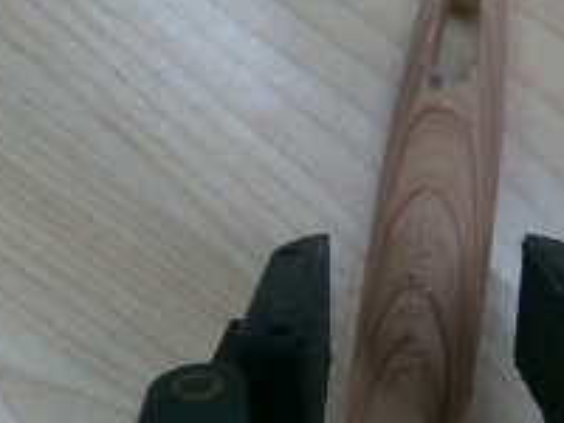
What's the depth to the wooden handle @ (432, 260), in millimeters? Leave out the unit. 112
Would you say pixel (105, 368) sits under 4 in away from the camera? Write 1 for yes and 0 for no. 0
